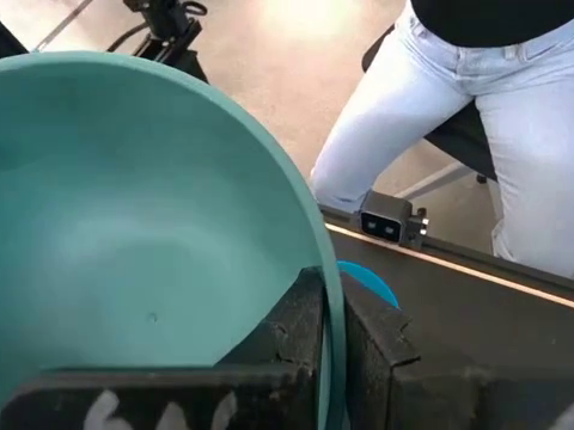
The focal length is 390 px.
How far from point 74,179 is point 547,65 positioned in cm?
72.1

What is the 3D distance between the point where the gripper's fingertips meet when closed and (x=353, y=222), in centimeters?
32.3

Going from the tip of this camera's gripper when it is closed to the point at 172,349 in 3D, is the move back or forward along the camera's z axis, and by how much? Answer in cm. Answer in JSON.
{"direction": "forward", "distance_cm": 3.8}

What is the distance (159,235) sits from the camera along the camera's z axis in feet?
0.486

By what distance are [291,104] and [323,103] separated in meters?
0.131

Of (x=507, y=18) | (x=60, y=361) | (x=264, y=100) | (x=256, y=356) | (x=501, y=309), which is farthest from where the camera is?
(x=264, y=100)

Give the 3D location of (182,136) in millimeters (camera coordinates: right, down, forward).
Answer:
(-34, -25, 125)

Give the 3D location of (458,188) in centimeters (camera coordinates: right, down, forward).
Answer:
(53.1, -8.3, 118.9)

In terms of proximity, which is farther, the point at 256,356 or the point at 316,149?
the point at 316,149

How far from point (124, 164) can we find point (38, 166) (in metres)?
0.029

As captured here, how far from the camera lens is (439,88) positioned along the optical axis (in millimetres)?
732

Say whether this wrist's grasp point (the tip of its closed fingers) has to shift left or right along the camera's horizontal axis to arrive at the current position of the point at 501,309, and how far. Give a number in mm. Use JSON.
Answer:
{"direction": "right", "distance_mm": 185}

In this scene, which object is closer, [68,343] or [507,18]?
[68,343]

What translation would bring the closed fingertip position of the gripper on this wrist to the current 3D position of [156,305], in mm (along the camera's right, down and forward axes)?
(-62, 15, 41)

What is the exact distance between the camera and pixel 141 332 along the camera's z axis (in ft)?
0.491

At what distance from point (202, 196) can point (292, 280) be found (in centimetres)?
4.4

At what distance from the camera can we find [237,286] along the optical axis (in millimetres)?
142

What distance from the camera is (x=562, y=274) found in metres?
0.648

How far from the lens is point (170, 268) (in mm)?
149

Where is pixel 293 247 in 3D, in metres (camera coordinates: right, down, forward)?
(0.002, 0.010, 0.124)

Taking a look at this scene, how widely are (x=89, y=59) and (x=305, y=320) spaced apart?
0.086 metres

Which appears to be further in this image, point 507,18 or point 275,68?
point 275,68

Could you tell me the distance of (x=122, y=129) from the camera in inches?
4.98

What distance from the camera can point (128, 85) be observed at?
11.0cm

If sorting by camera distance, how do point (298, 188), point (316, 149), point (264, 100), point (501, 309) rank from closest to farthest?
point (298, 188) → point (501, 309) → point (316, 149) → point (264, 100)

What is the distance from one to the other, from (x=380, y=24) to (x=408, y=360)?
1.875 metres

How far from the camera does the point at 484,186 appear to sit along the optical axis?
1172 mm
